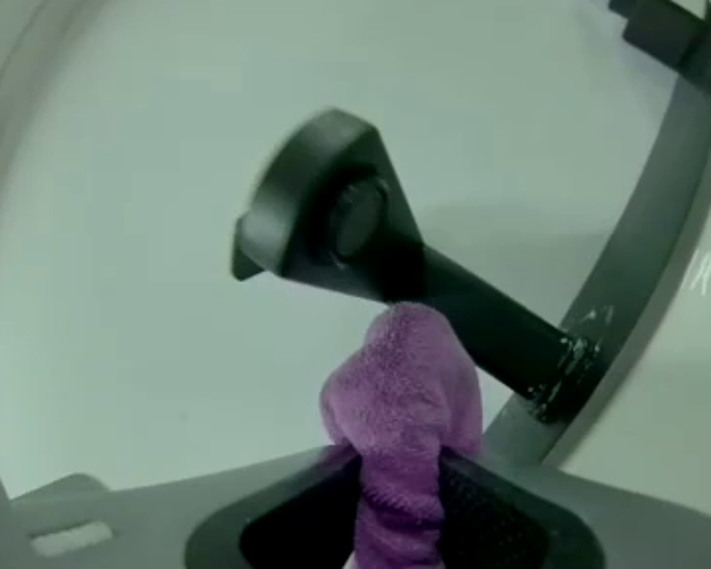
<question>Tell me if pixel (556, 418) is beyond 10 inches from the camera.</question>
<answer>No.</answer>
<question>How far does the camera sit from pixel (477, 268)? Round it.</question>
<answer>9 inches.</answer>
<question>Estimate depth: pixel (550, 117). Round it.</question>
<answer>8 inches.</answer>
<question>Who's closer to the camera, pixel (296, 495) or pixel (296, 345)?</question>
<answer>Pixel (296, 495).</answer>
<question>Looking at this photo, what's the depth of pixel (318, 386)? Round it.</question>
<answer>10 inches.</answer>
